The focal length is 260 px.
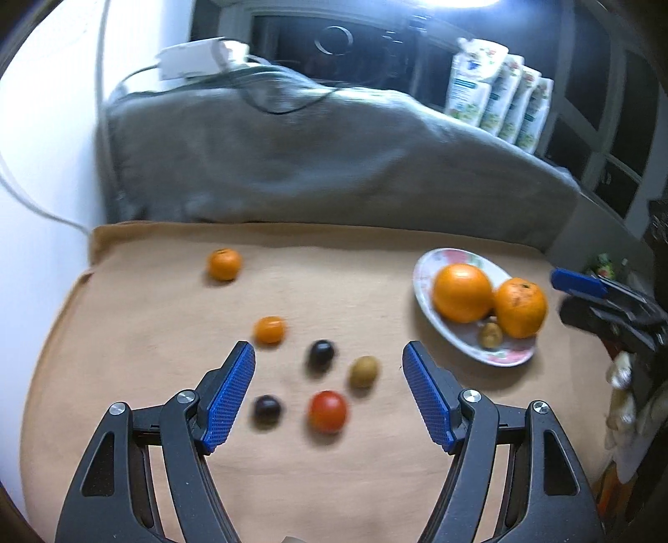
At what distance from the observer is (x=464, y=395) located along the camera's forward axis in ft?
0.235

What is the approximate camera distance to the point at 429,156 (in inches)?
10.81

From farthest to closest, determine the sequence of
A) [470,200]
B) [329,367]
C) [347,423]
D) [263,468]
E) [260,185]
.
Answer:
[470,200] → [260,185] → [329,367] → [347,423] → [263,468]

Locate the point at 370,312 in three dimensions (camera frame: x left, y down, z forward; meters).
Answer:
(-0.044, 0.036, 0.265)

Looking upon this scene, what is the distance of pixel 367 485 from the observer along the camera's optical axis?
141mm

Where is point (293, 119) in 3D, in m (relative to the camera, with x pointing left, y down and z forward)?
(0.038, -0.172, 0.239)

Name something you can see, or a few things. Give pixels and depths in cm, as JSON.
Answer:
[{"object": "flowered plate", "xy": [422, 287], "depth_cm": 26.5}, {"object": "tan cloth", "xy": [146, 376], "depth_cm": 17.2}, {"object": "small mandarin", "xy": [224, 264], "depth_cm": 25.5}]

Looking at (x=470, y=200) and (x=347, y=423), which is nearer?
(x=347, y=423)

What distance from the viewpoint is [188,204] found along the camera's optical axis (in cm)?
29.4

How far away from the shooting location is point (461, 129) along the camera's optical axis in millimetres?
263

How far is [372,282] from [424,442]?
184 mm

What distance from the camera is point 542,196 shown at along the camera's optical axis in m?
0.330

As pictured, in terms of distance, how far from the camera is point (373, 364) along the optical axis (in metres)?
0.201

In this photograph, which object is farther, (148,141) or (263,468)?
(148,141)

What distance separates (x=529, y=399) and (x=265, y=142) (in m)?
0.410

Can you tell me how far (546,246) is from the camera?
42.1cm

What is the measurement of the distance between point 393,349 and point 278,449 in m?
0.140

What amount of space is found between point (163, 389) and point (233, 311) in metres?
0.104
